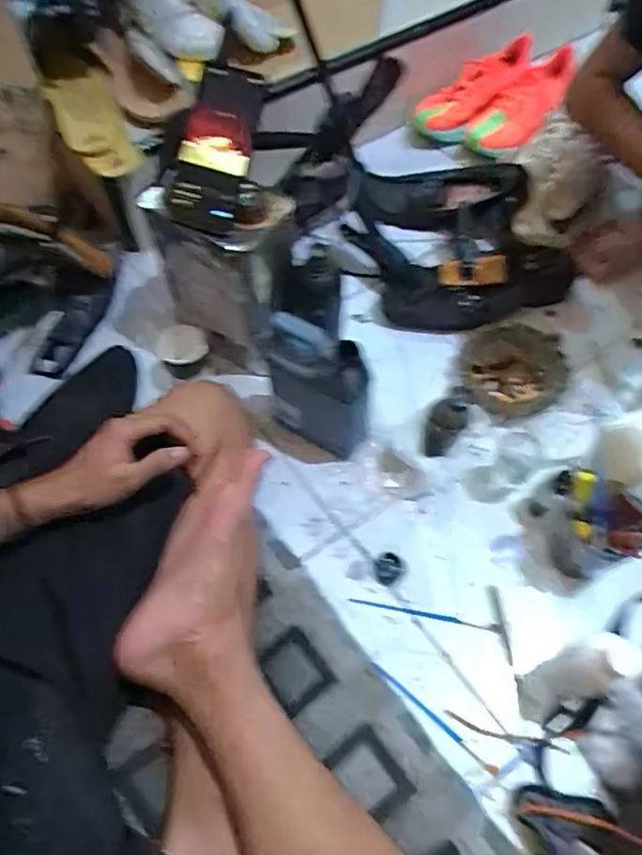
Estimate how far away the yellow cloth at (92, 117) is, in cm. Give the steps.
Edge pixels: (68, 78), (117, 177)
Physical size across the line of sight ≈ 15.9 cm
Size in pixels = √((117 − 68)² + (177 − 78)²) = 110 px
Focal length ≈ 590 px
Distance = focal length × physical size ÷ size in pixels = 590 × 15.9 ÷ 110 = 85.3 cm
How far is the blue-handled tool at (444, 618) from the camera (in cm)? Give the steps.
Edge pixels: (350, 598), (513, 663)
Physical size across the line of sight ≈ 20.0 cm
Size in pixels = √((513 − 350)² + (663 − 598)²) = 175 px
Distance = focal length × physical size ÷ size in pixels = 590 × 20.0 ÷ 175 = 67.4 cm
